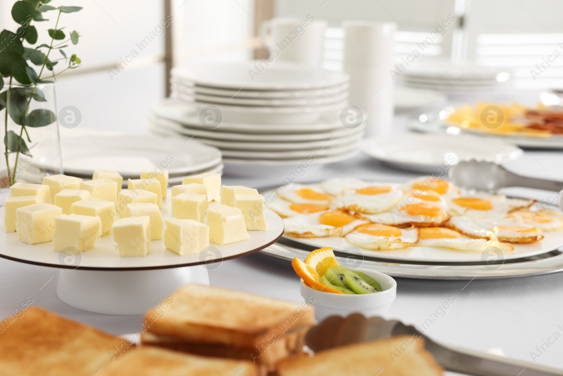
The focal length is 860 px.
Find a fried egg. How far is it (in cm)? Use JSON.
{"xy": [456, 240], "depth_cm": 83.5}
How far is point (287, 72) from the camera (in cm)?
120.3
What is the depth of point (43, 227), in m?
0.719
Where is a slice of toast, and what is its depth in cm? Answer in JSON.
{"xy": [226, 317], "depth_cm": 62.8}
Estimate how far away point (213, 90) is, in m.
1.073
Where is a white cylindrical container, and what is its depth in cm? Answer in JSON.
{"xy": [370, 70], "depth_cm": 127.3}
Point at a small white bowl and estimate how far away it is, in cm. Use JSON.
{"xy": [352, 300], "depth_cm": 70.0}
